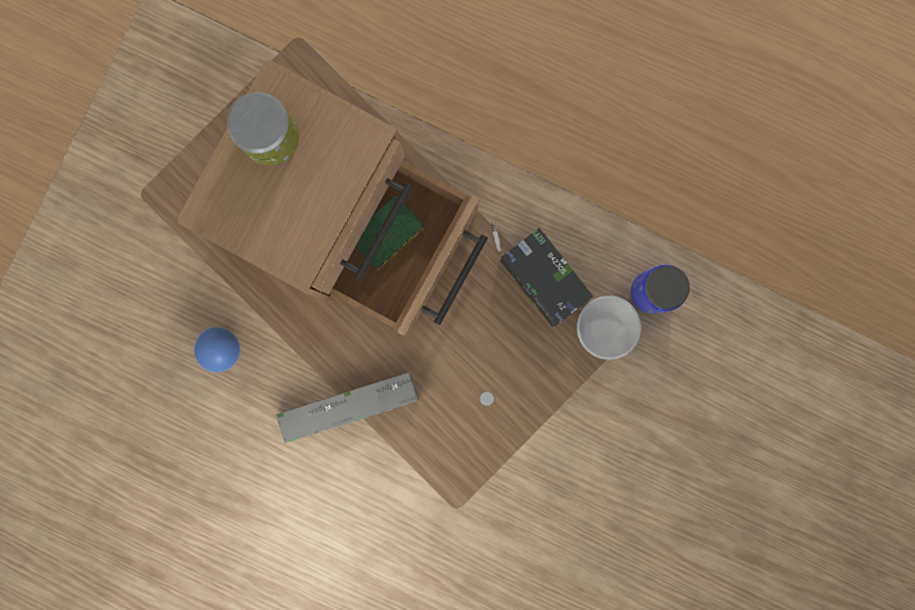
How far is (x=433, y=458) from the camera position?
1.83 m

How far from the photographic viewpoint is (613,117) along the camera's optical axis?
2.51 metres

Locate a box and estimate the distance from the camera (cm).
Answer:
(545, 277), 176.9 cm

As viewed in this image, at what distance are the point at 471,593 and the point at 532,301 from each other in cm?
44.3

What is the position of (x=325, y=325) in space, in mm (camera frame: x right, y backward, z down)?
(-198, -1838, 31)

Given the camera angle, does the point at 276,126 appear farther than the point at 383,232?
No

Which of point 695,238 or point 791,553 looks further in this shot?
point 695,238

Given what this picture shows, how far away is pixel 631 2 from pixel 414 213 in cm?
96.5

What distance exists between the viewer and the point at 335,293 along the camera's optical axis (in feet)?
5.69

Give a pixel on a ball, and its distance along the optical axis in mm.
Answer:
(216, 349), 1771 mm

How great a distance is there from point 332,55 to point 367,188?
1.00 meters

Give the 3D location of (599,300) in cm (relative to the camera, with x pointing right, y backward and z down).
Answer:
(21.0, -181.3, -0.6)

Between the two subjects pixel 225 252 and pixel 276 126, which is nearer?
pixel 276 126

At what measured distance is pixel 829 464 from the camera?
183.2 centimetres

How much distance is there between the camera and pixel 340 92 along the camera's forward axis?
6.071ft

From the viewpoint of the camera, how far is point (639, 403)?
6.019 feet

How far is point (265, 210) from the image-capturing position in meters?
1.58

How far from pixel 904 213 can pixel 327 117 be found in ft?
4.65

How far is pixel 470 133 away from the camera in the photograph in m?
2.50
